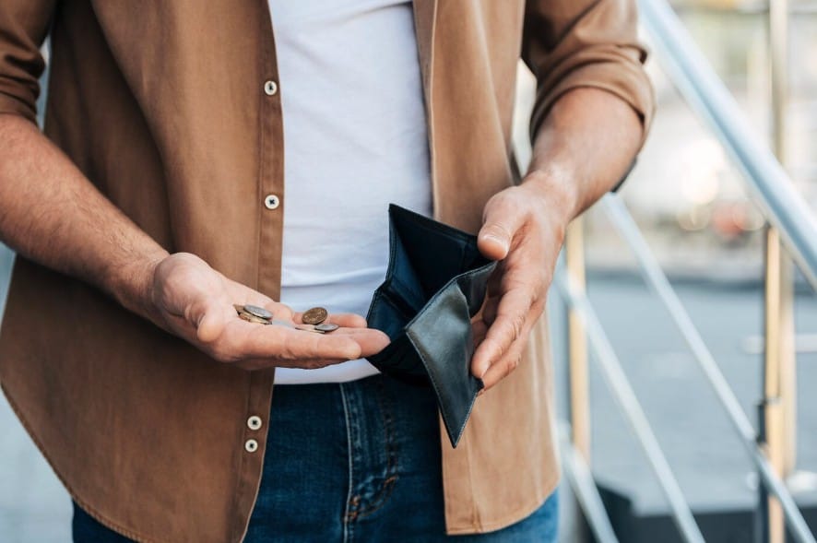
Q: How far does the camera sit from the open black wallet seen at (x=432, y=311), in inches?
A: Approx. 41.3 inches
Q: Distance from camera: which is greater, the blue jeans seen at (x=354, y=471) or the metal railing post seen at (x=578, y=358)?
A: The metal railing post
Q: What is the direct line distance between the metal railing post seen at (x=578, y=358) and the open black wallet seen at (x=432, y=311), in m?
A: Approx. 1.139 metres
